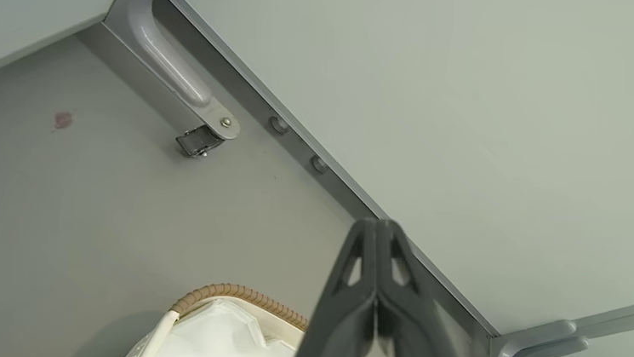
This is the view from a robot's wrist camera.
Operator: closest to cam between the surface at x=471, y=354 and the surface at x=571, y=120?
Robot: the surface at x=571, y=120
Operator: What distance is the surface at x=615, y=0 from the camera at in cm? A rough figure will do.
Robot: 45 cm
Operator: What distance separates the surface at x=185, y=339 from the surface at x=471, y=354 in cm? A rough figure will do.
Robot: 72 cm
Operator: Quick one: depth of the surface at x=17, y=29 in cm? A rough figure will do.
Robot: 41 cm
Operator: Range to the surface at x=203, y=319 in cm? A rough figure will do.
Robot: 40 cm
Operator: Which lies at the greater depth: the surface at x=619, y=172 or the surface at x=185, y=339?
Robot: the surface at x=619, y=172
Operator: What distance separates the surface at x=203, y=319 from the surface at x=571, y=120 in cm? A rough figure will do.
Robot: 53 cm
